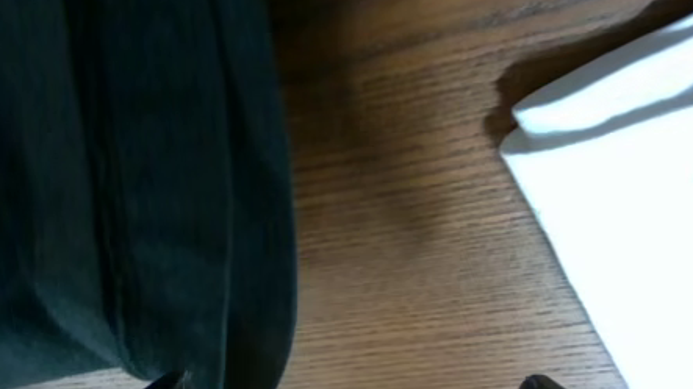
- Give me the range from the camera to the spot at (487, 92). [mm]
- The spot at (487, 92) has a depth from the camera of 99 millimetres.
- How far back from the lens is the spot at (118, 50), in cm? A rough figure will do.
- From where the picture was taken, the spot at (118, 50) is about 11 centimetres away.
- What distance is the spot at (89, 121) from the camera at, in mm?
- The camera is separated from the spot at (89, 121) by 118 millimetres.
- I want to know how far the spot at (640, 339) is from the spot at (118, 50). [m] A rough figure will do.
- A string stretched from the spot at (640, 339) to the spot at (118, 50) would measure 0.13 metres.
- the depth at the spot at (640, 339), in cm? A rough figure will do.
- In camera coordinates, the spot at (640, 339) has a depth of 11 centimetres.
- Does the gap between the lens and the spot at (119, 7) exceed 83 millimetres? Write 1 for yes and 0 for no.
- 1
